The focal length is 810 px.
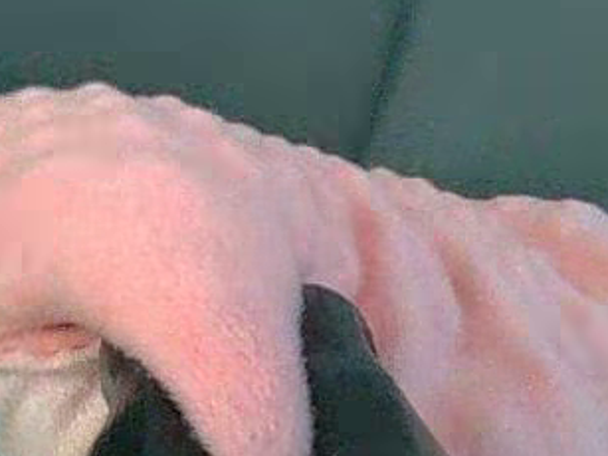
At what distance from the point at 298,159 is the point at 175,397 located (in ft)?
0.244

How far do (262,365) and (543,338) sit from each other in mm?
74

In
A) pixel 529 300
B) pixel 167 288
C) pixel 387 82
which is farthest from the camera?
pixel 387 82

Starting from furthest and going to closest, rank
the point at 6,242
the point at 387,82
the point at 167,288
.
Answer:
the point at 387,82 → the point at 6,242 → the point at 167,288

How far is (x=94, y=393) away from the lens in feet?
0.317

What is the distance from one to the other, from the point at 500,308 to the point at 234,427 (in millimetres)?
77

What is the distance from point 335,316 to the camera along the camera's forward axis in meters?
0.084

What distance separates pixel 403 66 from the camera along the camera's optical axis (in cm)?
78.0

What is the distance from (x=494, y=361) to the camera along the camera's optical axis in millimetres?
118

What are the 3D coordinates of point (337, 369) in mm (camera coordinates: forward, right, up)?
(72, 3, -13)

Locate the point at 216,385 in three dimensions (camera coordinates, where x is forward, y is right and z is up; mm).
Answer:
(62, -7, -12)

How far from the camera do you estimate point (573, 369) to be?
0.408ft

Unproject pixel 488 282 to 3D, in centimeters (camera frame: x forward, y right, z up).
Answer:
(13.3, 2.9, -0.9)

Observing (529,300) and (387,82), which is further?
(387,82)

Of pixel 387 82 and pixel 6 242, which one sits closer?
pixel 6 242

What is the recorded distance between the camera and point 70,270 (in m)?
0.077

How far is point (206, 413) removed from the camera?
0.062 metres

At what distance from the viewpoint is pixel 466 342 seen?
0.121 m

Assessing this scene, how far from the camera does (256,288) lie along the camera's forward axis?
0.072 metres

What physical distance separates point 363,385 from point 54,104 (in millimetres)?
88

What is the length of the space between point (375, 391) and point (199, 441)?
16 millimetres

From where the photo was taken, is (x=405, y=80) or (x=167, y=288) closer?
(x=167, y=288)
